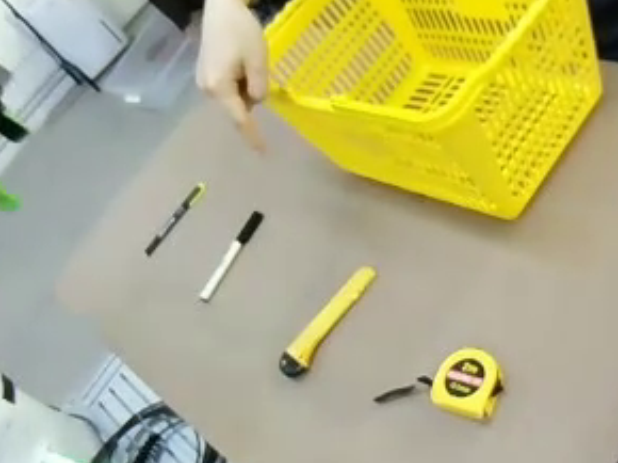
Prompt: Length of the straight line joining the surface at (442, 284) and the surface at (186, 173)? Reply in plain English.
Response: The distance is about 55.9cm.

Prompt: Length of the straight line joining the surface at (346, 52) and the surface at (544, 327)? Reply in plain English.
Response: The distance is about 43.6cm.

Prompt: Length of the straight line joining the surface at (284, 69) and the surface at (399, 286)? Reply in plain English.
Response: The distance is about 29.7cm.

